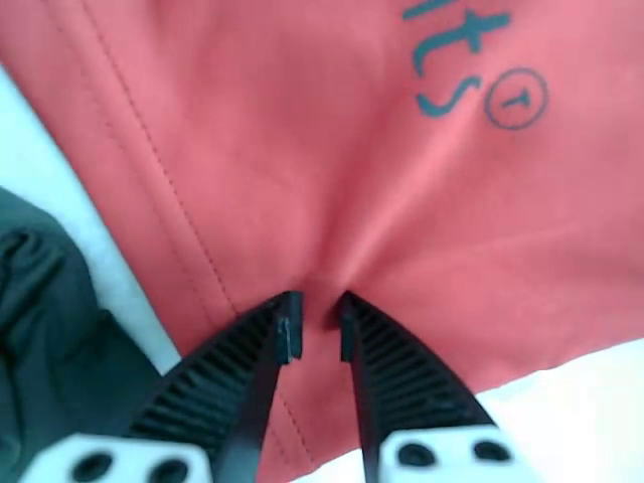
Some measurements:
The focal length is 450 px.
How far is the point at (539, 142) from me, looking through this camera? Around 11.0 centimetres.
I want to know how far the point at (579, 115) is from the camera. About 10.8 centimetres.
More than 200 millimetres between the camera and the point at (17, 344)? no
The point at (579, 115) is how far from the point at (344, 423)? Straight line: 10.2 centimetres.
